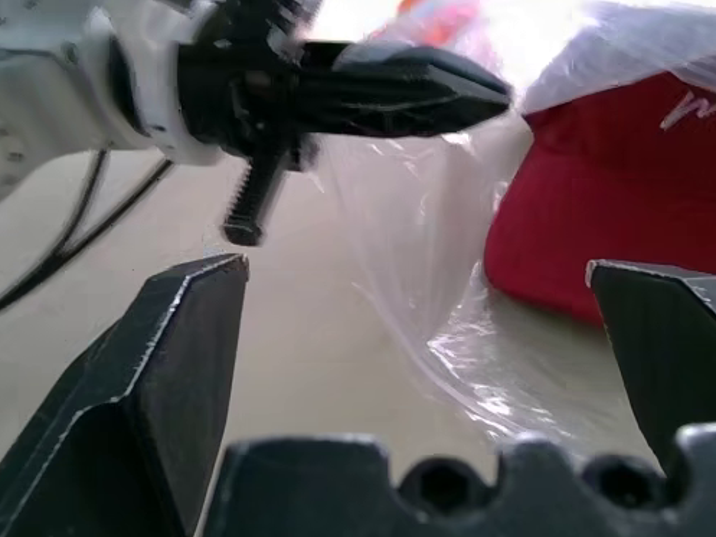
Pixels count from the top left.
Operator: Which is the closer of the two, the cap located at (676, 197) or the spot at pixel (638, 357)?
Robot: The spot at pixel (638, 357).
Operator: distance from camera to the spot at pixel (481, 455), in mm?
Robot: 189mm.
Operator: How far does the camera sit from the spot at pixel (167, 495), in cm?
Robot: 6.7cm.
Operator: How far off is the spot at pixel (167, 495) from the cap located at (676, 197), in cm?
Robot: 26.1cm.
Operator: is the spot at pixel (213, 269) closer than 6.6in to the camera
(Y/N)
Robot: Y.
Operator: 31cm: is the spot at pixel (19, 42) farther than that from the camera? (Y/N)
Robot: N.
